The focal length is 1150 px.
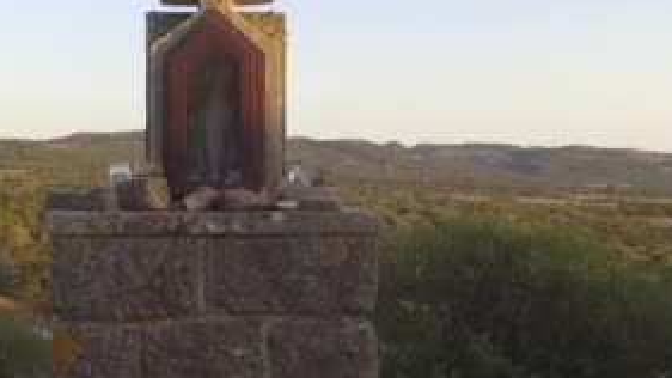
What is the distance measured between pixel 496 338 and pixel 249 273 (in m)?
7.91

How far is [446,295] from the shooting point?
11226 millimetres

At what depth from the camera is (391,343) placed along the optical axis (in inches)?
446

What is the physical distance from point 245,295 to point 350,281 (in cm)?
32

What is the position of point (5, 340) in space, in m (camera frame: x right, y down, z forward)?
(-5.20, 2.40, 17.71)

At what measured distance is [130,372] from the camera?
136 inches

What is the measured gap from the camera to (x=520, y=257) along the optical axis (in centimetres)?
1115

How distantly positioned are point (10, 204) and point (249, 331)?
117ft

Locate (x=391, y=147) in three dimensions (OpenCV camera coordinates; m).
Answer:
(3.40, -2.63, 73.42)

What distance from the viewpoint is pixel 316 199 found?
3.64 m

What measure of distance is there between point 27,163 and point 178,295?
188 ft

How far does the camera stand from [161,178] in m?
3.62

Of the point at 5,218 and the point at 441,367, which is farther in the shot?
the point at 5,218

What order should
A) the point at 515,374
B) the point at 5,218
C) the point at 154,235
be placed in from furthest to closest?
the point at 5,218 → the point at 515,374 → the point at 154,235

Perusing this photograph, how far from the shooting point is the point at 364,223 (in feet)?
11.4

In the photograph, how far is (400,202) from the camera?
104 feet

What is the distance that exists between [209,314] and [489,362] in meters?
7.42

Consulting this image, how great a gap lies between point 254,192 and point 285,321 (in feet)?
1.51

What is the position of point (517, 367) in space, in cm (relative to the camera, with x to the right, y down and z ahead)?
(164, 162, 1071)

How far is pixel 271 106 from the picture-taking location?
12.4ft

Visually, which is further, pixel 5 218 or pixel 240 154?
pixel 5 218

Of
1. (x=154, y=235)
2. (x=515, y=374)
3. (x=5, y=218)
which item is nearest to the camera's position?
(x=154, y=235)
